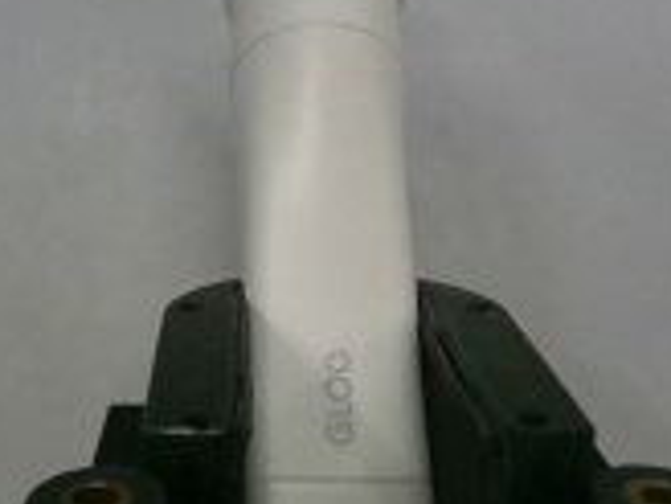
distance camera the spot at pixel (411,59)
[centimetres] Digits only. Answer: 16.9
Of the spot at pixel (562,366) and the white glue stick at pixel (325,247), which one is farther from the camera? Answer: spot at pixel (562,366)
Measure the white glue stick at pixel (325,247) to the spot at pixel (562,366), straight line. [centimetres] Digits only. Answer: 6.3
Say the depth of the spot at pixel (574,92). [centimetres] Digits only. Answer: 16.4
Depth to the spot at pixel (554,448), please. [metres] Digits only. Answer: 0.069
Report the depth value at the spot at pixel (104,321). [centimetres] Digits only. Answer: 13.8
